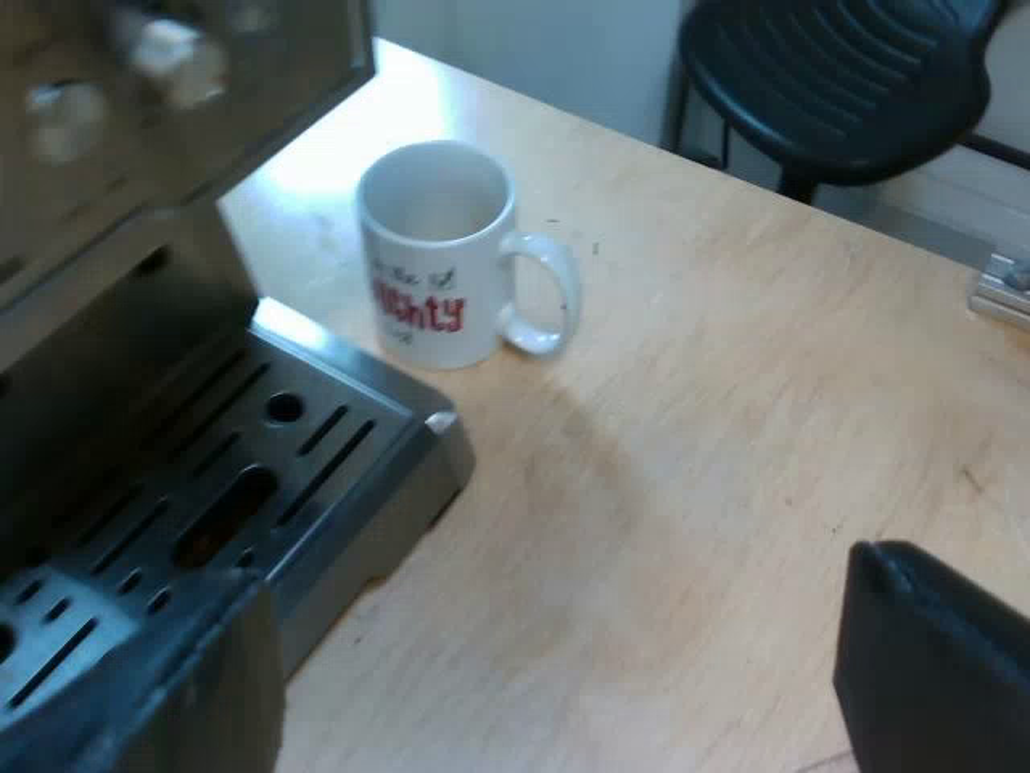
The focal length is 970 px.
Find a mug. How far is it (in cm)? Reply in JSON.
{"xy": [435, 301], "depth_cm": 49.0}
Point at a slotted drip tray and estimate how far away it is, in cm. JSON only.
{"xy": [259, 442], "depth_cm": 43.3}
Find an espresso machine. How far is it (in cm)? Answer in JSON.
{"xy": [216, 467], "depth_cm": 42.5}
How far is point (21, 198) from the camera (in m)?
0.225
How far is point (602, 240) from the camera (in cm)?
60.4
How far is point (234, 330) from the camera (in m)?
0.474
